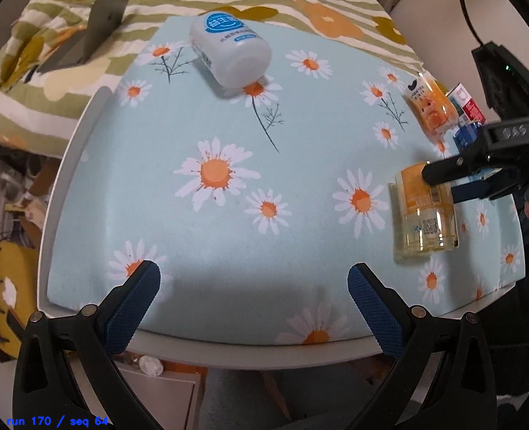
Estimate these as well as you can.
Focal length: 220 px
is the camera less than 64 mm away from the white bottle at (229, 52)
Nope.
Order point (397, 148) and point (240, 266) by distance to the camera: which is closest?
point (240, 266)
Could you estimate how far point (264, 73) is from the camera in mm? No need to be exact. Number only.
194
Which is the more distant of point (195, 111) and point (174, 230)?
point (195, 111)
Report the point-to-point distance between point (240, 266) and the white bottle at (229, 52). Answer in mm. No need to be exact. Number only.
174
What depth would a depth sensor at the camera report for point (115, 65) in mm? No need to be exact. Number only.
387
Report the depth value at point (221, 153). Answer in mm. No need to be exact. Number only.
180
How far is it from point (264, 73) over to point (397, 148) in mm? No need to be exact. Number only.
175
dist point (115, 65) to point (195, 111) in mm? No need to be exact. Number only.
481
